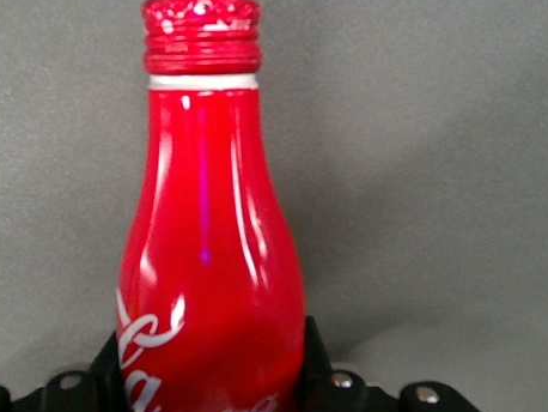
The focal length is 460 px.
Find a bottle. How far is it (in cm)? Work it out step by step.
Location: (209, 300)
Opposite edges: (131, 229), (287, 229)
Size in pixels = 287 − 131 = 156 px
Real size ≈ 3.7 cm
Depth = focal length × real size ÷ size in pixels = 460 × 3.7 ÷ 156 = 10.9 cm
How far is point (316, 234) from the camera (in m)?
0.15
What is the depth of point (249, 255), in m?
0.10
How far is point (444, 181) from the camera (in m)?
0.14
